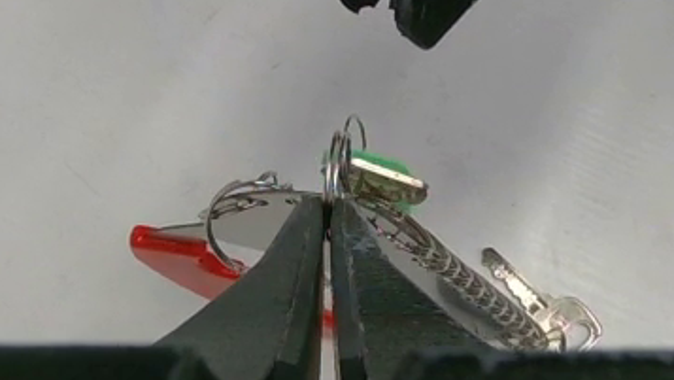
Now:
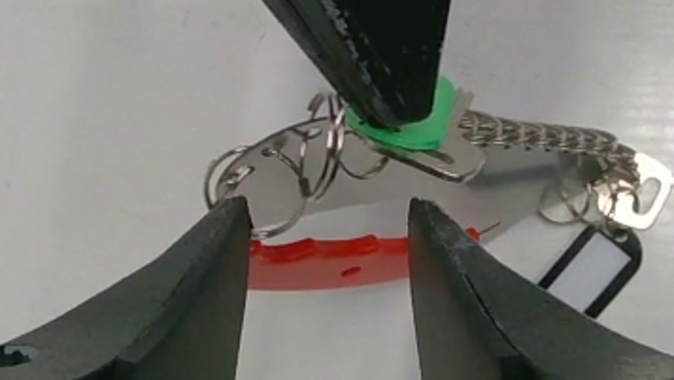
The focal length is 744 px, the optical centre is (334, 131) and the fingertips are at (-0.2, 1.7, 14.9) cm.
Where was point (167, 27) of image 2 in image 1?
[185, 18]
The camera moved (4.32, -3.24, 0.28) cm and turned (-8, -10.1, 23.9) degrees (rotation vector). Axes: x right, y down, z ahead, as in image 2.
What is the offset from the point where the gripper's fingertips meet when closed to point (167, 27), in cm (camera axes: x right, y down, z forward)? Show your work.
In image 1: (185, 18)
Lens distortion: small
Without the rotation = (185, 18) rotated by (8, 10.1, -23.9) degrees = (258, -40)
Disparity in x = 258 − 167 = 91 px
Pixels from centre = 258 − 334 = -76 px
Depth = (focal length × move right − pixels from centre × move ahead) / disparity = (744 × 4.32 − (-76) × 0.28) / 91 = (3214.08 − (-21.28)) / 91 = 3235.36 / 91 = 35.6 cm
Right of the camera = (x − centre x) × depth / focal length = (167 − 334) × 35.6 / 744 = -8.0 cm
Down from the camera = (y − centre y) × depth / focal length = (27 − 131) × 35.6 / 744 = -5.0 cm
From the fingertips = (right, down, depth) − fingertips = (-8.0, -5.0, 35.6) − (-0.2, 1.7, 14.9) = (-7.8, -6.7, 20.7) cm
If I closed now, would that point be between the fingertips? no
